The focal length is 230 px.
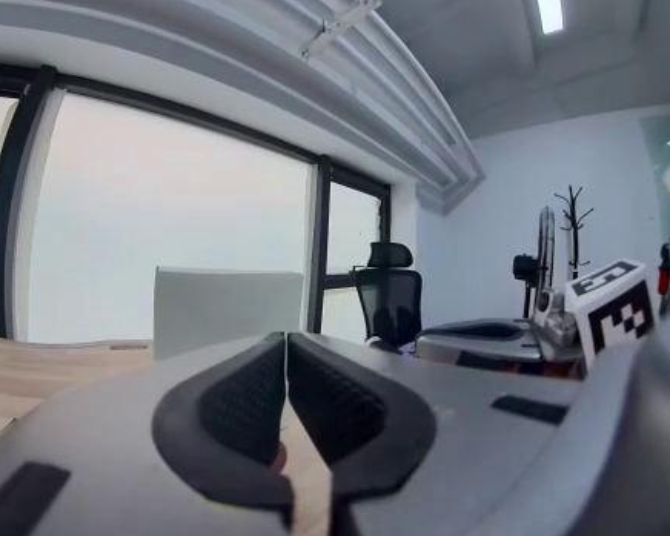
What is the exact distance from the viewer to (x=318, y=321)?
1632 mm

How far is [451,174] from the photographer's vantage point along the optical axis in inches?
98.39

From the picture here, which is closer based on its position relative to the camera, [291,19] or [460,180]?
[291,19]

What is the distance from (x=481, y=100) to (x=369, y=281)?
114.85 inches

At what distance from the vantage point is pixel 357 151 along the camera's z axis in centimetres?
146.4

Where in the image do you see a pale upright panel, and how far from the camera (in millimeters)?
(228,311), 325 millimeters

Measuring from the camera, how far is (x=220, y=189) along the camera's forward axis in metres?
1.099

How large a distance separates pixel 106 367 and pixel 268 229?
1090 mm

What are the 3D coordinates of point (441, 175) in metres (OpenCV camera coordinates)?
(1.275, -1.011, 2.518)

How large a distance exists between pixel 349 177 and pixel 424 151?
79.8 centimetres

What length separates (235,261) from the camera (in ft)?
4.012

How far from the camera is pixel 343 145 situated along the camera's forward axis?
4.503 feet

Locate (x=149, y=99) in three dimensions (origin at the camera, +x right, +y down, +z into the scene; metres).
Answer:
(-0.854, -0.776, 0.678)

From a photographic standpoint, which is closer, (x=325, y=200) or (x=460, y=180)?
(x=325, y=200)

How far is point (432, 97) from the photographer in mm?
1151

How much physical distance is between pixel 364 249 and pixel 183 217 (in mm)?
1490

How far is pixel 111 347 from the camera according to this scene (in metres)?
0.521

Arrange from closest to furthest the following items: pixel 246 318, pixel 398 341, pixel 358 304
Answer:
pixel 246 318 < pixel 398 341 < pixel 358 304
